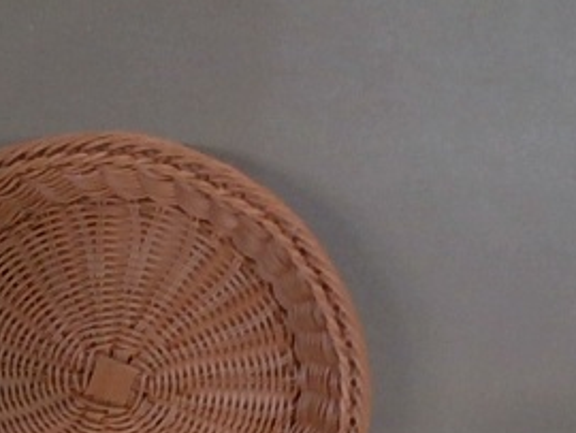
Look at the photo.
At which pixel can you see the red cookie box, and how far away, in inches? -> no red cookie box visible
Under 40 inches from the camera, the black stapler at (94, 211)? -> black stapler not visible
What is the distance between the camera and point (478, 391)? -> ~20.0 inches
Can you see the round reddish-brown basket? -> yep
